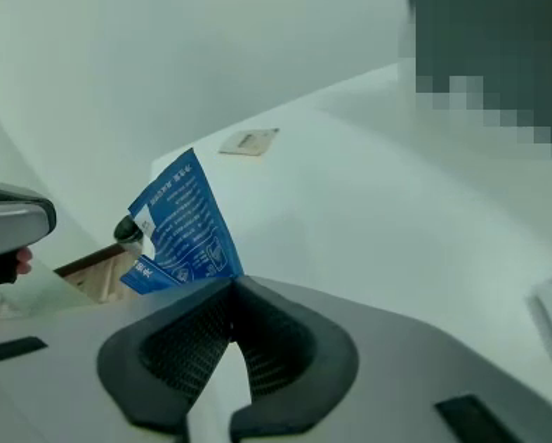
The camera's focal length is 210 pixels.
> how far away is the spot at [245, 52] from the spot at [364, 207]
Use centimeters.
Just about 105.9 centimeters.
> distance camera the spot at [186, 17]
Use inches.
Maybe 24.4 inches.
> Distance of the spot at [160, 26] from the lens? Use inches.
23.4 inches.
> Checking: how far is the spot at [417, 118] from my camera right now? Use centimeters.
Close to 30.3 centimeters.
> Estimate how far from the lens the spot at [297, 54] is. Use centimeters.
The spot at [297, 54] sits about 95.8 centimeters away.
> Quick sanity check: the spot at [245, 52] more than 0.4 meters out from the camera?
Yes.
